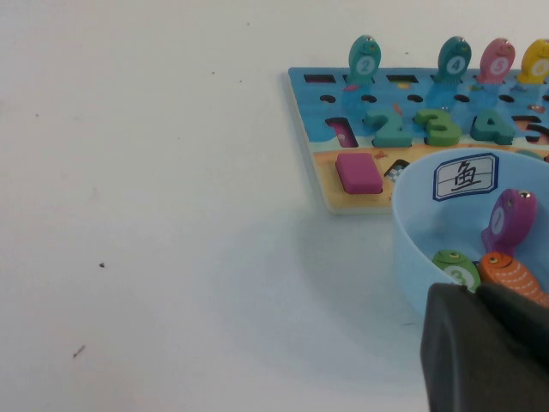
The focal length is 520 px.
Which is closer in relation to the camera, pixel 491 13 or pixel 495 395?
pixel 495 395

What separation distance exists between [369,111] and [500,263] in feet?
0.617

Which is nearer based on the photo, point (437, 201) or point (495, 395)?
point (495, 395)

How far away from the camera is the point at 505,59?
49.6cm

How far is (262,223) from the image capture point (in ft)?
1.161

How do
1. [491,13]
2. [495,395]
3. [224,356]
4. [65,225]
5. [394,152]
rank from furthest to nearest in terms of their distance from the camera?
[491,13] → [394,152] → [65,225] → [224,356] → [495,395]

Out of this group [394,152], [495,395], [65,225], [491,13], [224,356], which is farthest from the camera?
[491,13]

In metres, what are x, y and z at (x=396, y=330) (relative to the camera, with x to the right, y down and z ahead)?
(0.067, 0.067, 0.294)

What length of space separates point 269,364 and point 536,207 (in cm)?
18.1

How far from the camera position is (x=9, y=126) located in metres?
0.412

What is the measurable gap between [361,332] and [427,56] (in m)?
0.378

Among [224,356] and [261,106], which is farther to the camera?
[261,106]

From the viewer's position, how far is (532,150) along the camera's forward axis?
16.94 inches

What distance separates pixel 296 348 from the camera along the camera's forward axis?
280 millimetres

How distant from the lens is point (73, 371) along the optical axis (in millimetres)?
261

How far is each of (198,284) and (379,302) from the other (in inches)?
4.23

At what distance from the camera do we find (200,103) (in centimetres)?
46.3

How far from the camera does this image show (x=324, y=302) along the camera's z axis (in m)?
0.306

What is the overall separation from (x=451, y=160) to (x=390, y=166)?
0.067m

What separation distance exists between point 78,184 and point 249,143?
134 millimetres

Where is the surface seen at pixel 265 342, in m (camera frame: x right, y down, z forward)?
(-0.006, 0.071, 0.282)

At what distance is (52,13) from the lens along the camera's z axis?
56.7 cm

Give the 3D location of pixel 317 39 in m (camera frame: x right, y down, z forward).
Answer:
(0.045, -0.190, 0.578)
